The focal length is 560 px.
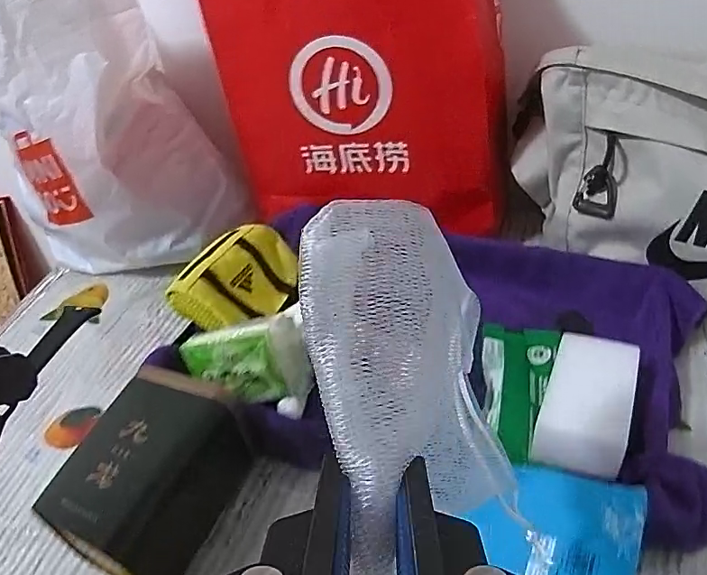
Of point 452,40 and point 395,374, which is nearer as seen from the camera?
point 395,374

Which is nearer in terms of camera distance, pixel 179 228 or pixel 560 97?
pixel 560 97

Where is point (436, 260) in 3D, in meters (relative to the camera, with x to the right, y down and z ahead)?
(0.020, -0.007, 0.135)

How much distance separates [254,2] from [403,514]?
1.370 feet

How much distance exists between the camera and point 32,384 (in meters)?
0.195

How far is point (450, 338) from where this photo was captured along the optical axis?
0.135m

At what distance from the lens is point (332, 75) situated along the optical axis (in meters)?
0.420

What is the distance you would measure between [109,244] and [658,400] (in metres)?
0.480

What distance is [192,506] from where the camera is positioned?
0.280 m

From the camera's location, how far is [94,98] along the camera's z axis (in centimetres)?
41.1

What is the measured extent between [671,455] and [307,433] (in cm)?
20.3

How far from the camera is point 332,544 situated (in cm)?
8.8

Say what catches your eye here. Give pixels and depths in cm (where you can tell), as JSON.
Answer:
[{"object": "clear mesh-textured bag", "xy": [381, 329]}, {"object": "dark green box", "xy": [146, 466], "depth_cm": 27.0}]

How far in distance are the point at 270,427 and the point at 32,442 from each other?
0.725 feet

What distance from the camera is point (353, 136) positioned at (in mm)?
449

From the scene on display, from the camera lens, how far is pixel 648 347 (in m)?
0.327

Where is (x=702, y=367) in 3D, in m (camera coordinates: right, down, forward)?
(0.245, 0.052, 0.331)
